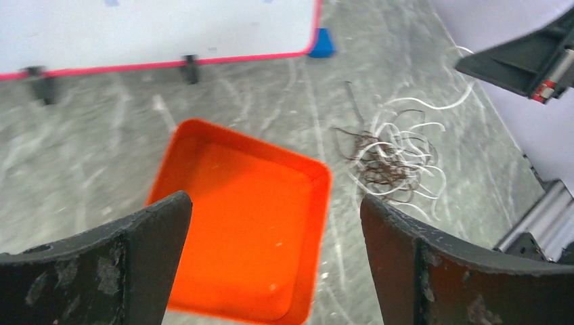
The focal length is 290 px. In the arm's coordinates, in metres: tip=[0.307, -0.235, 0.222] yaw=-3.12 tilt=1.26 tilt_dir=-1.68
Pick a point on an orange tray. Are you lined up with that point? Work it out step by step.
Orange tray: pixel (258, 187)
Where the gripper would land if lowered straight down: (215, 236)
Error right in the image ≈ 0.047 m
Error up in the image ≈ 0.062 m
Image right, in the arm's axes = (cos(yaw), sin(yaw)) = (cos(-3.12), sin(-3.12)) = (-1.000, -0.022)
Image up, in the arm's axes = (-sin(yaw), cos(yaw)) = (0.022, -1.000)
Move = error right × image right + error up × image up = 0.047 × (-1.000, -0.022) + 0.062 × (0.022, -1.000) = (-0.046, -0.063) m
Target = tip + move = (0.307, -0.235) + (-0.046, -0.063) = (0.261, -0.298) m
Length of the move = √((-0.046)² + (-0.063)²) = 0.078 m
Lined up (within 0.02 m)? 0.078 ≥ 0.02, so no
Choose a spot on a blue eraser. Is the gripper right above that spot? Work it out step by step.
Blue eraser: pixel (323, 49)
Where the gripper would land if lowered straight down: (215, 236)
Error right in the image ≈ 0.135 m
Error up in the image ≈ 0.285 m
Image right, in the arm's axes = (cos(yaw), sin(yaw)) = (cos(-3.12), sin(-3.12)) = (-1.000, -0.022)
Image up, in the arm's axes = (-sin(yaw), cos(yaw)) = (0.022, -1.000)
Move = error right × image right + error up × image up = 0.135 × (-1.000, -0.022) + 0.285 × (0.022, -1.000) = (-0.129, -0.288) m
Target = tip + move = (0.307, -0.235) + (-0.129, -0.288) = (0.178, -0.523) m
Length of the move = √((-0.129)² + (-0.288)²) = 0.316 m
Lined up (within 0.02 m)? 0.316 ≥ 0.02, so no
